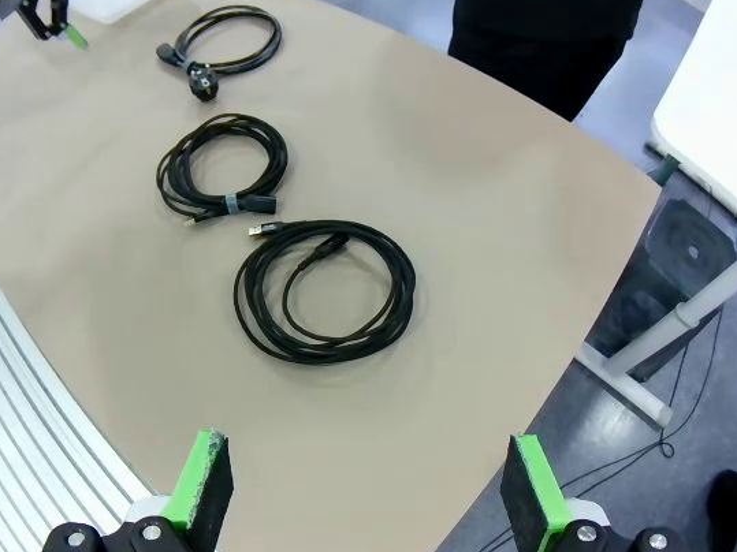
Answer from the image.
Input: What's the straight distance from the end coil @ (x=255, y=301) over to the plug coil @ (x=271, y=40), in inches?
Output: 15.0 inches
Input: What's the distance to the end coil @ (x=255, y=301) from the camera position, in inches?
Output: 17.6 inches
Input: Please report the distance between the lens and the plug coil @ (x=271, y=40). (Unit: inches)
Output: 24.1 inches
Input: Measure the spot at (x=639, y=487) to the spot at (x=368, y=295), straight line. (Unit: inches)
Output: 43.2 inches
